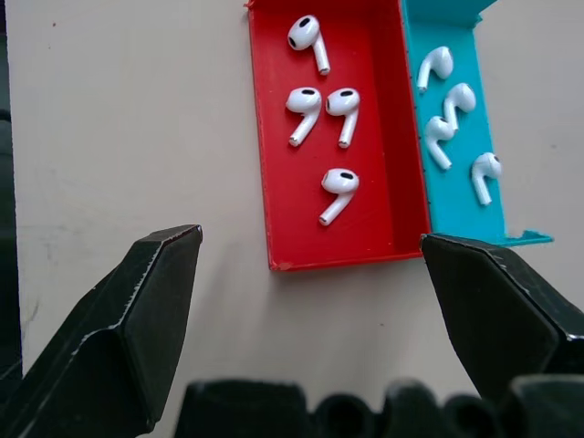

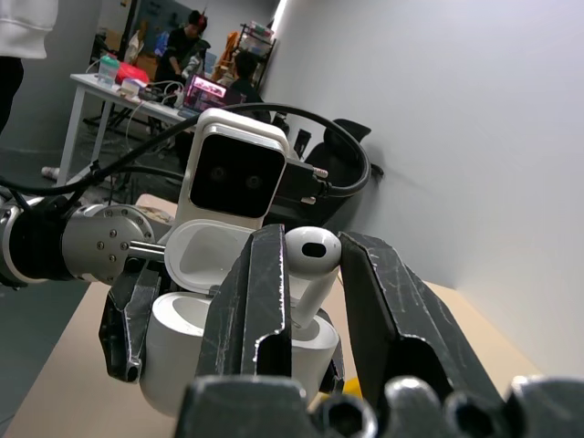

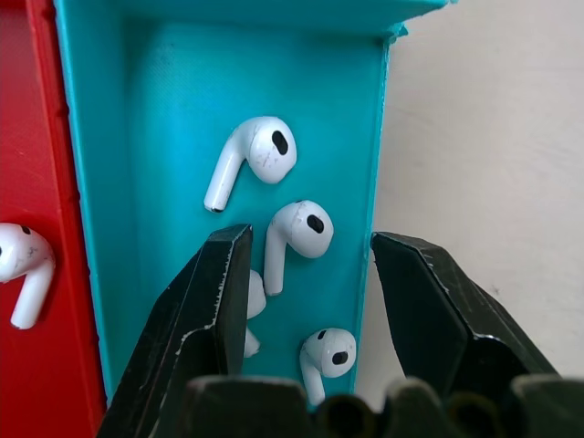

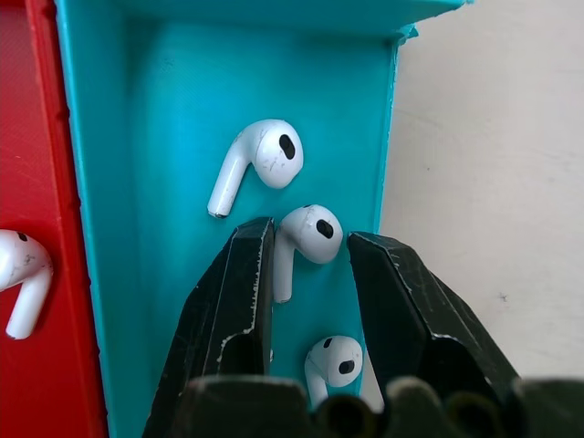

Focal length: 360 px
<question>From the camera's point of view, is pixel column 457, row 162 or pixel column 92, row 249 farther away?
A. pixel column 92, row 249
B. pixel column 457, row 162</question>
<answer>B</answer>
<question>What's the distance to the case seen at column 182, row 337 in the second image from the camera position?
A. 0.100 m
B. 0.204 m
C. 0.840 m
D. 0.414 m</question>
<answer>A</answer>
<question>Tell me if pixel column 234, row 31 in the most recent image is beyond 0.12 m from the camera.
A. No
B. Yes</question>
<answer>A</answer>
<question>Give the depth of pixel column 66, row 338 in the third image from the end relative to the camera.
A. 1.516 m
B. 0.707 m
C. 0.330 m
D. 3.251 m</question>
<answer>C</answer>
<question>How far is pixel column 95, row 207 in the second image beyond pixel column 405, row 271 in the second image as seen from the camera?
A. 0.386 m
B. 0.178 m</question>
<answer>B</answer>
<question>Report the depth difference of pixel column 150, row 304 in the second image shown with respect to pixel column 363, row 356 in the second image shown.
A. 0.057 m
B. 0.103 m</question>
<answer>A</answer>
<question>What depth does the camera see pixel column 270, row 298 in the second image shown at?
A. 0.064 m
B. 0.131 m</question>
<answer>A</answer>
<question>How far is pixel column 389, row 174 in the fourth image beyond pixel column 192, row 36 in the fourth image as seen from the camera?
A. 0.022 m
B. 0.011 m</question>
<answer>A</answer>
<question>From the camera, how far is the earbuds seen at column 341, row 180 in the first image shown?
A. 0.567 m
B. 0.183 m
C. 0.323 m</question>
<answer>B</answer>
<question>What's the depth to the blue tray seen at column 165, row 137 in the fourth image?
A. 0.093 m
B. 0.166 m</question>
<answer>A</answer>
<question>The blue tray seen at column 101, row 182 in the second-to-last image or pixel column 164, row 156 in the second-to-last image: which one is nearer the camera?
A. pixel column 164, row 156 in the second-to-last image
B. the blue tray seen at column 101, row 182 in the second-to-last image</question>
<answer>B</answer>
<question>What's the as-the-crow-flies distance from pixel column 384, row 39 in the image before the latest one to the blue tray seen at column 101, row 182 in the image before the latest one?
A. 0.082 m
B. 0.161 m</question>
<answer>A</answer>
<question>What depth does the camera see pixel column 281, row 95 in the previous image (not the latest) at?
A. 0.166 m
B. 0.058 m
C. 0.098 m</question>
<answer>C</answer>
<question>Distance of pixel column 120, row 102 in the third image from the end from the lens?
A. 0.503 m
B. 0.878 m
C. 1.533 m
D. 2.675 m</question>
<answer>C</answer>
